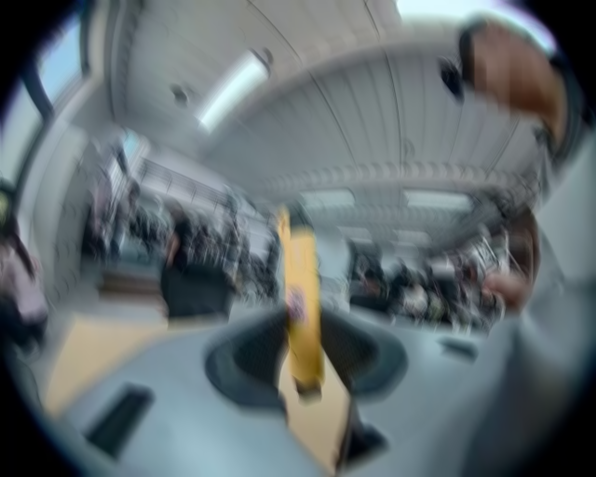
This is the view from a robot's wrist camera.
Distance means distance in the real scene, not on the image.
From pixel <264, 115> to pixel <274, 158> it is 1.0 meters.
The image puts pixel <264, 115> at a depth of 1.5 meters.
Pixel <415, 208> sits 3.0 meters from the camera.
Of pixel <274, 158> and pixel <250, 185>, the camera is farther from pixel <250, 185>.
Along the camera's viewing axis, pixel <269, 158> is 2.5 meters out.
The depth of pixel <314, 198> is 3.1 meters.
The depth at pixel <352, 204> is 3.9 meters.
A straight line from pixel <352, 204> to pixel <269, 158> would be 2.6 meters long.
